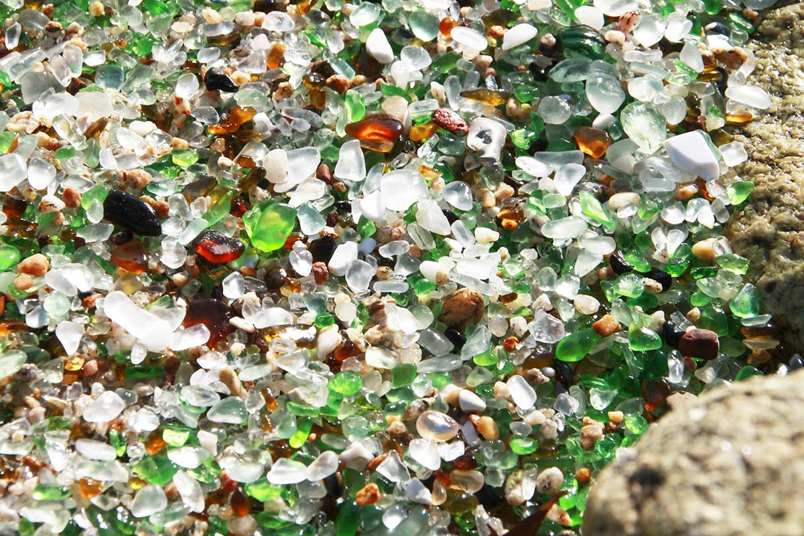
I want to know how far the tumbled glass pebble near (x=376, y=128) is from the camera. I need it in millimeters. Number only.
346
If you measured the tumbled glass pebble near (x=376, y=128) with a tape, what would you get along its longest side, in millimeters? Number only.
17
